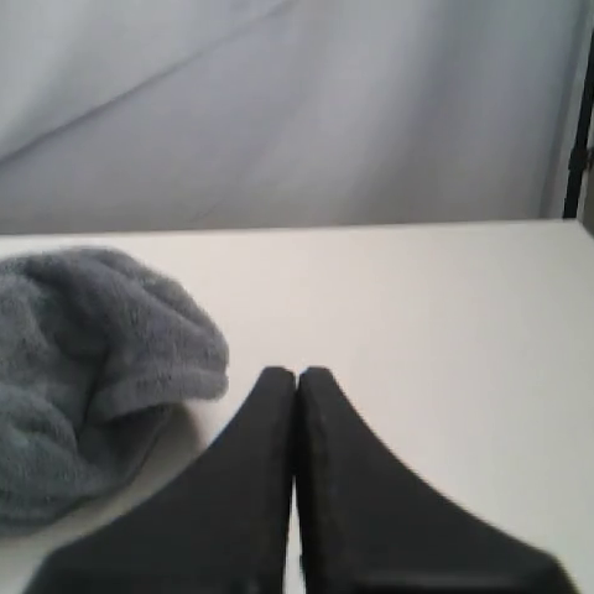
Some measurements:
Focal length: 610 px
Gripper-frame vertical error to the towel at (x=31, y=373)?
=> Down 3.8 in.
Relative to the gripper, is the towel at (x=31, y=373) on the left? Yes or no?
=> Yes.
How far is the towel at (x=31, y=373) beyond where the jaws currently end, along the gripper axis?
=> About 7.8 in.
